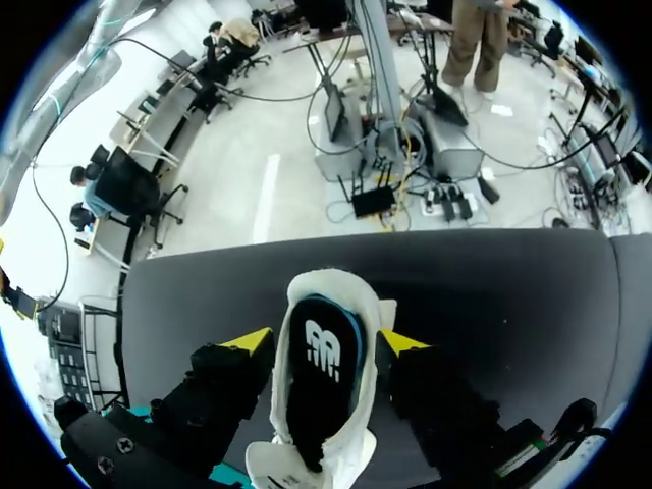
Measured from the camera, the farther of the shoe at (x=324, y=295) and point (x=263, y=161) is point (x=263, y=161).
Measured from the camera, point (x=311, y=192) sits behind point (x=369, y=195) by 26cm.
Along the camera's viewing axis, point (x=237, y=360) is 7cm out.
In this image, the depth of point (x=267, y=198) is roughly 135cm.
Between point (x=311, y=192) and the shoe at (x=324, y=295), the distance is 116cm.
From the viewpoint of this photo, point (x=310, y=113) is 151cm away.
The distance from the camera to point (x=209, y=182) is 166cm.
